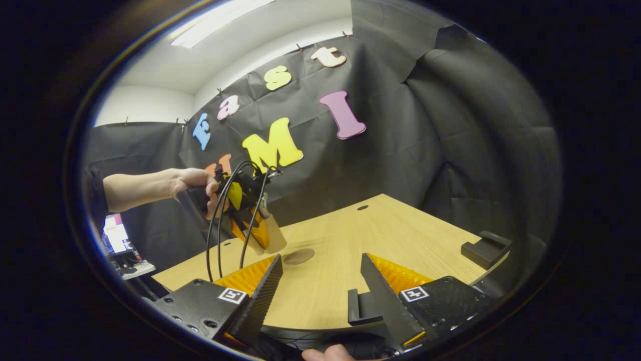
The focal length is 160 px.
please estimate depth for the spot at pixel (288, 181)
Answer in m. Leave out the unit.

0.877

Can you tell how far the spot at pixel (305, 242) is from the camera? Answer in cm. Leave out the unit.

49.6

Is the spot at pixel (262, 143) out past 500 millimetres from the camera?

yes

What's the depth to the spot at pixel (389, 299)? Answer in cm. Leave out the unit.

6.8

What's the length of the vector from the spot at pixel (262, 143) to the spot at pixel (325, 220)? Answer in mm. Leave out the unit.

642

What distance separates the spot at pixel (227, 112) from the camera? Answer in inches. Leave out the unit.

40.0

